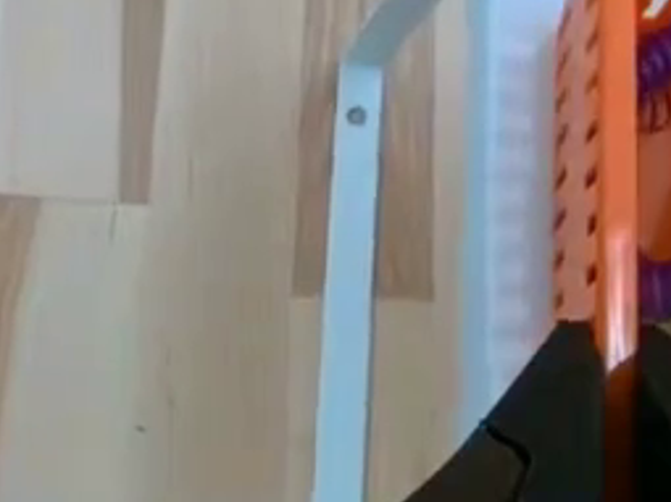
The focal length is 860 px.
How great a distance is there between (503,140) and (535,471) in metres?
0.094

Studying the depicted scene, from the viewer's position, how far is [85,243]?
0.269 metres

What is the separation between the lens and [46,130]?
27.1 cm

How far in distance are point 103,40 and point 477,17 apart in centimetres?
15.4

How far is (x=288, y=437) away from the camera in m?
0.273

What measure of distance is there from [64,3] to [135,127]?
0.042m

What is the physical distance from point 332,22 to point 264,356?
113 mm

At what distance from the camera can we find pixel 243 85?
0.286 metres

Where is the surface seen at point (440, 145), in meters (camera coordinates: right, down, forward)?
(0.037, -0.037, 0.299)

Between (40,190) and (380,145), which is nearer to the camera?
(40,190)

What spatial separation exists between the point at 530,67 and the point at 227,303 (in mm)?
147

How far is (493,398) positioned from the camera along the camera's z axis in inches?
5.58

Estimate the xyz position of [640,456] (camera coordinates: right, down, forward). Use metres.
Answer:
(0.031, 0.021, 0.083)

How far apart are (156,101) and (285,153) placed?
41 millimetres

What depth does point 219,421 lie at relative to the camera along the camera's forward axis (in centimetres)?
27.0

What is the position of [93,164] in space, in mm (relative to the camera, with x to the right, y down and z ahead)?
(-69, -26, 273)

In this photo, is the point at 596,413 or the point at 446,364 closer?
the point at 596,413

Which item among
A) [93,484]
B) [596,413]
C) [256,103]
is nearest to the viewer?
[596,413]

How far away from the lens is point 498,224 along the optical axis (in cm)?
14.9

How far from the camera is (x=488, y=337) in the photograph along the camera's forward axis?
0.145 metres

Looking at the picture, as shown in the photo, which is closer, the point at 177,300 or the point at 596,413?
the point at 596,413

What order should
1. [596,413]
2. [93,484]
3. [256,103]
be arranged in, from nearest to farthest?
[596,413] → [93,484] → [256,103]

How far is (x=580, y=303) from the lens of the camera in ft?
0.381
